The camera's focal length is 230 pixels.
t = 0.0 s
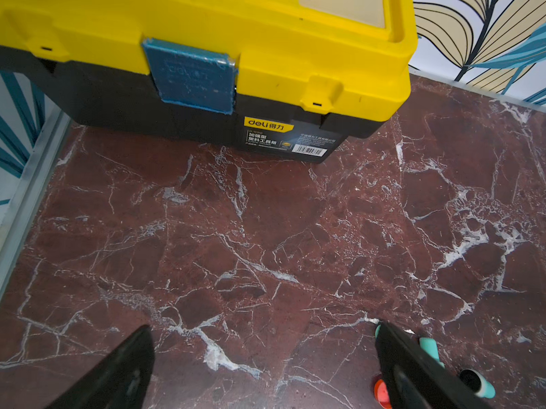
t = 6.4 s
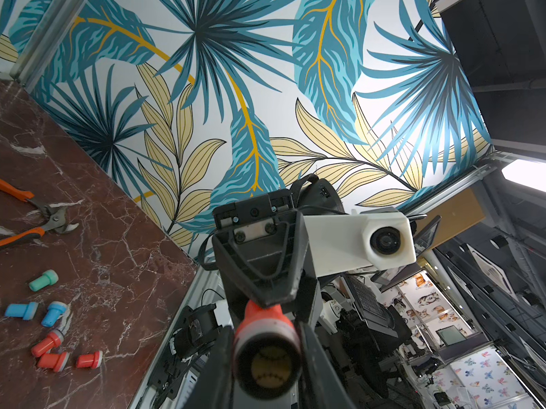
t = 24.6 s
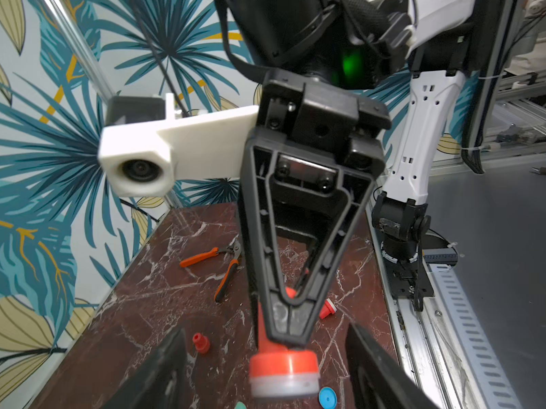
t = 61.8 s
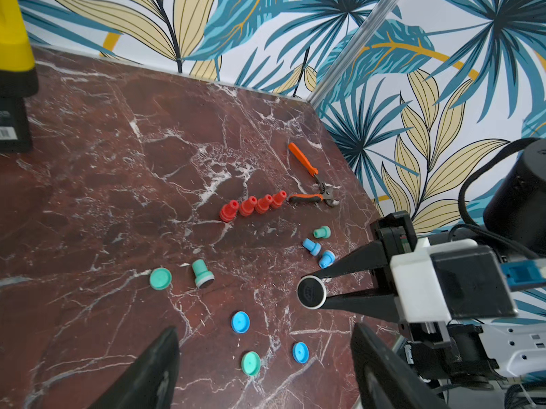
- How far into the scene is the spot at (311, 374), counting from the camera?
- Roughly 14.4 inches.
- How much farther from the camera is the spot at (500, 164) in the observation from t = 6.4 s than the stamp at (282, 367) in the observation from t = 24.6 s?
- 22.4 inches.
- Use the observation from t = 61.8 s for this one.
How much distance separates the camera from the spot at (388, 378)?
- Roughly 2.7 inches.
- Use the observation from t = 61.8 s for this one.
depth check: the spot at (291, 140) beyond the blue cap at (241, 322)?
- Yes.
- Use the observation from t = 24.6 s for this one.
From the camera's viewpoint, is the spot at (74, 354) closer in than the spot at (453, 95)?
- No.
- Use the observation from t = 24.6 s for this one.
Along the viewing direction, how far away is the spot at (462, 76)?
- Roughly 13.4 inches.
